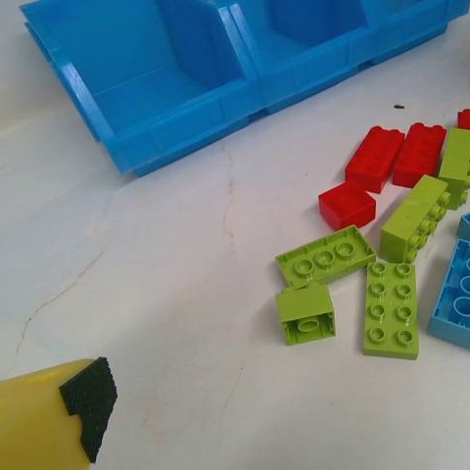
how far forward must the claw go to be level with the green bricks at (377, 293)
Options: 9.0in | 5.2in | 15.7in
5.2in
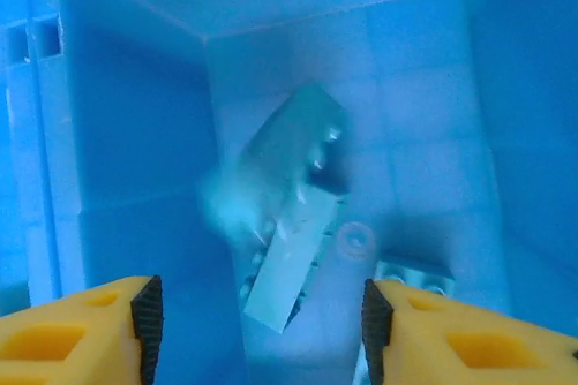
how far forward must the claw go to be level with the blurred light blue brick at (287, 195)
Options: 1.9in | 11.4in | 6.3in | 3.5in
3.5in
